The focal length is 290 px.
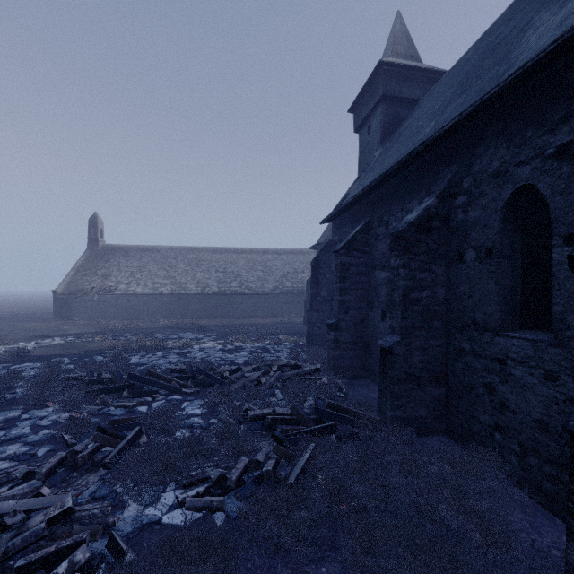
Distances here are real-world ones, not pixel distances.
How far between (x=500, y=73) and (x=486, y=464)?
776 cm

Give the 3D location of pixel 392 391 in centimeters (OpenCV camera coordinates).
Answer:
(248, 246, 677)

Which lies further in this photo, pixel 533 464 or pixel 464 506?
pixel 533 464

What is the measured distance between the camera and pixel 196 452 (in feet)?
19.3

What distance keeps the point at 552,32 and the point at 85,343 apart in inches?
924

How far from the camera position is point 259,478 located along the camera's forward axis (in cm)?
503

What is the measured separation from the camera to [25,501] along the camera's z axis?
430cm

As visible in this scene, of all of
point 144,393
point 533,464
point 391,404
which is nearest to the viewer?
point 533,464

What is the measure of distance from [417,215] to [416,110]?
1012 centimetres

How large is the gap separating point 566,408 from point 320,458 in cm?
402

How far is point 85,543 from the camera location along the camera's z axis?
11.8ft

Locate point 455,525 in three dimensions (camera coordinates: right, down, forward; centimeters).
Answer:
(238, 338, 407)

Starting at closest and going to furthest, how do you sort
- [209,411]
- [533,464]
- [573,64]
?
[573,64]
[533,464]
[209,411]

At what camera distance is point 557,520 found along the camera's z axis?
4.43 meters

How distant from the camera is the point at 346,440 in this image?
635 cm

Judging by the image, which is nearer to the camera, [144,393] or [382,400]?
[382,400]

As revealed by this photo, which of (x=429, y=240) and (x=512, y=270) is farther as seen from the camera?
(x=429, y=240)

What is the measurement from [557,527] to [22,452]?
32.4 feet

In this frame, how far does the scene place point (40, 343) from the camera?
716 inches

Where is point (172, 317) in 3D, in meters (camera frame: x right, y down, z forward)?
(-12.90, 3.39, 32.38)

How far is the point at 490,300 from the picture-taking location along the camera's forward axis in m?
5.71

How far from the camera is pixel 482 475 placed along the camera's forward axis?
16.7 feet

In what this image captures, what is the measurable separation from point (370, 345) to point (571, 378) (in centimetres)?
687
